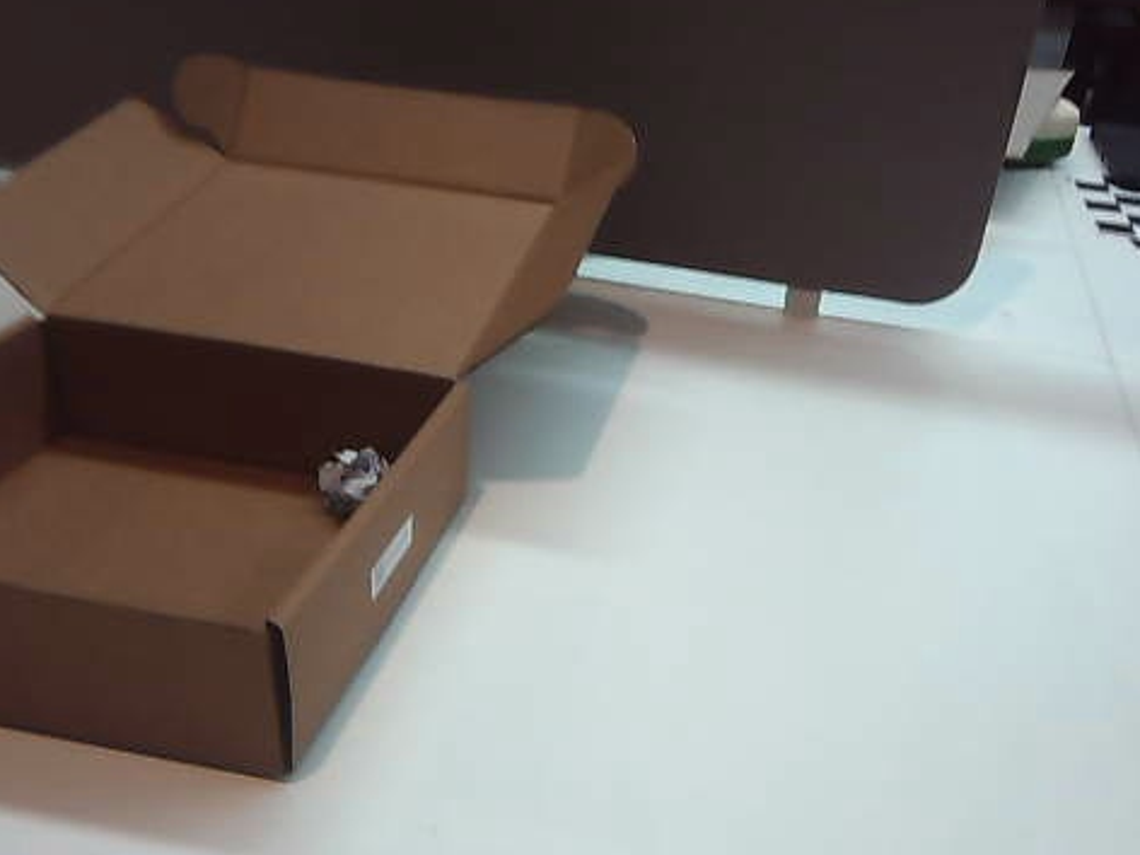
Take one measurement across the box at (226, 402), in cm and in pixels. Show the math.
Actual size ≈ 21.9 cm
Opposite edges: (32, 303), (451, 518)
Apparent size = sqrt((451 - 32)^2 + (518 - 303)^2) = 471 px
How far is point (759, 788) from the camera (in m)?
0.37
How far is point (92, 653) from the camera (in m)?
0.34
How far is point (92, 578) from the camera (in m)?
0.44
